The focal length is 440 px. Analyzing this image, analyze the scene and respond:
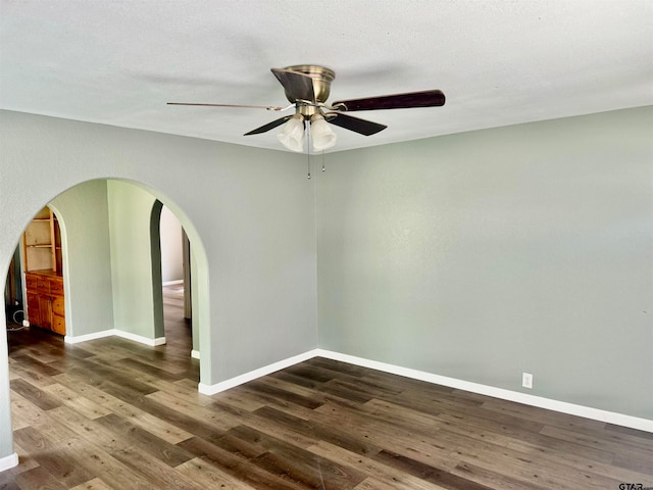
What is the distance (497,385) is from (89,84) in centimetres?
386

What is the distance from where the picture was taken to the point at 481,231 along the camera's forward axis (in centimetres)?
397

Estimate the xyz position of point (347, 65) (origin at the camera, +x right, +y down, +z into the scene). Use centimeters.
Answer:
(10, -89, 220)

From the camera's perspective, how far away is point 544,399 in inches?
146

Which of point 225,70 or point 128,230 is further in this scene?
point 128,230

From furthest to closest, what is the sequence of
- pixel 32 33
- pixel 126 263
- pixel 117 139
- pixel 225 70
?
1. pixel 126 263
2. pixel 117 139
3. pixel 225 70
4. pixel 32 33

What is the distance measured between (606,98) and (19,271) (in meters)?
8.41

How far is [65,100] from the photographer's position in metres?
2.71

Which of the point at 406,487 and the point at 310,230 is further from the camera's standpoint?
the point at 310,230

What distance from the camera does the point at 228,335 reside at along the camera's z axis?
4258 millimetres

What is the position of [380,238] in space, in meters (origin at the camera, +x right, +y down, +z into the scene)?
(0.56, -0.07, 4.61)

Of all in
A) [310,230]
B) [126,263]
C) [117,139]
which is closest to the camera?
[117,139]

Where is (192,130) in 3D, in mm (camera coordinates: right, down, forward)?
(-1111, -950, 3652)

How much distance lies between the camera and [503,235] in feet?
12.6

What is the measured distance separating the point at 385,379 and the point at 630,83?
3195 mm

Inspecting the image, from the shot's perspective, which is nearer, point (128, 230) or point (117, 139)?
point (117, 139)

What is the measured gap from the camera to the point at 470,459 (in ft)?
9.73

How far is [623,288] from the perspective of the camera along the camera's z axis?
3330 mm

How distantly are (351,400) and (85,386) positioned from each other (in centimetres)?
261

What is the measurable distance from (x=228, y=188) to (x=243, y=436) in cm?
220

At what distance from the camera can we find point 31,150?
9.78 feet

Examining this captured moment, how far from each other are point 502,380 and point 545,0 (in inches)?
127

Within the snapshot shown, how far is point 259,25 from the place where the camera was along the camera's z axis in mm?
1728
